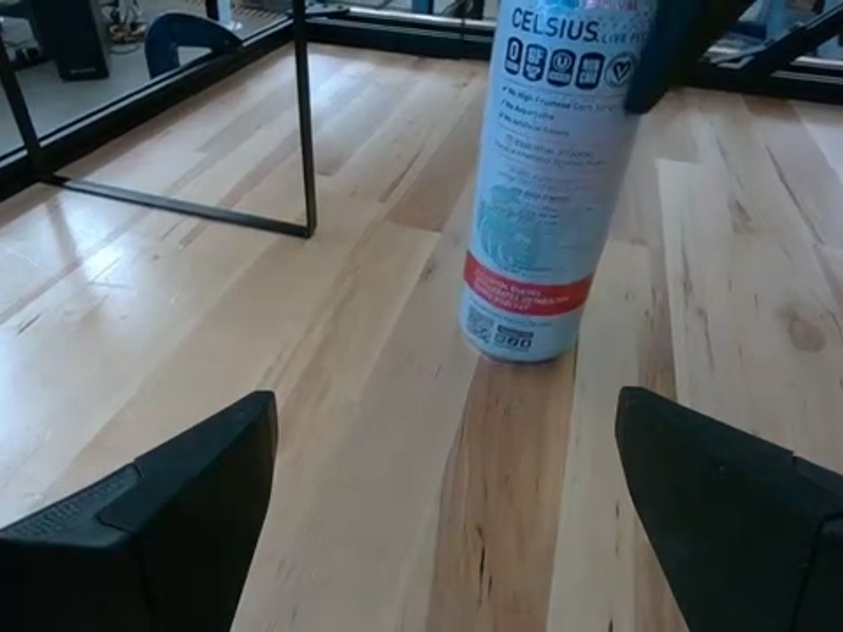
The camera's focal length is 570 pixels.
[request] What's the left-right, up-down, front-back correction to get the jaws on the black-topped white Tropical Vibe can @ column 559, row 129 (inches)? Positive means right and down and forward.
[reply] +1.8, -2.0, +4.2
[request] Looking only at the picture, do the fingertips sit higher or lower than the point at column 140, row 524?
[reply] higher
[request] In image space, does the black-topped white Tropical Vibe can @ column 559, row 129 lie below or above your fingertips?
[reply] above
